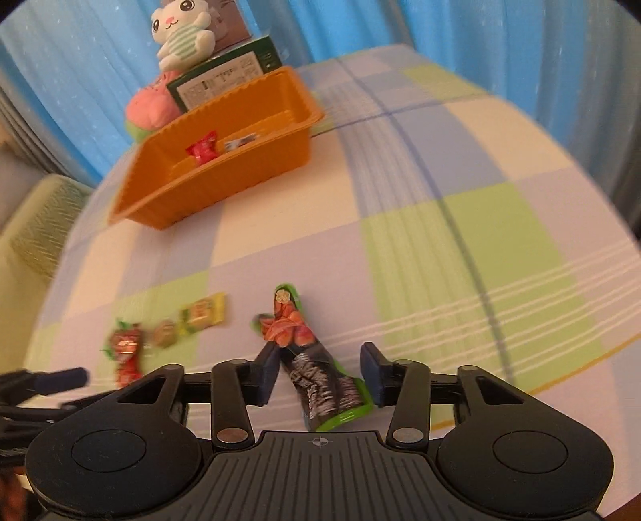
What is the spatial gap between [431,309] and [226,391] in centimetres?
15.1

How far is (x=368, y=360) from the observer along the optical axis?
11.6 cm

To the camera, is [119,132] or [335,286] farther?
[119,132]

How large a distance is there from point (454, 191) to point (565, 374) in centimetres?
17.6

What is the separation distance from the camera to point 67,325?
0.315 m

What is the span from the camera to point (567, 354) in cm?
13.8

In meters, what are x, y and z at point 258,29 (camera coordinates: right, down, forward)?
(-0.150, -0.610, 0.538)

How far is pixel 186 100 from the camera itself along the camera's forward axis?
43.5 centimetres

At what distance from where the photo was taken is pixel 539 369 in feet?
0.464

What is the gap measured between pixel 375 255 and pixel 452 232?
0.064 m

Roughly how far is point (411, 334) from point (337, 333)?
0.049 m

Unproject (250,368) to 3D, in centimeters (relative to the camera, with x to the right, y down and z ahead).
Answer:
(-2.4, 3.2, 9.9)

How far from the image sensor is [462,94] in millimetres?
329

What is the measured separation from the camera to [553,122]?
64.3cm

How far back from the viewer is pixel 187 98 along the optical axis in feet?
1.419

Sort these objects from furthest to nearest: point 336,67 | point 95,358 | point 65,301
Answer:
point 336,67 > point 65,301 > point 95,358

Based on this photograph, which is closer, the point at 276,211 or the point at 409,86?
the point at 276,211

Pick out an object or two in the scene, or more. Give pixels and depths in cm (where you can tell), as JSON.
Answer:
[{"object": "white bunny plush", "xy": [180, 34]}, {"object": "long green snack pack", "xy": [308, 360], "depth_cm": 13.1}]
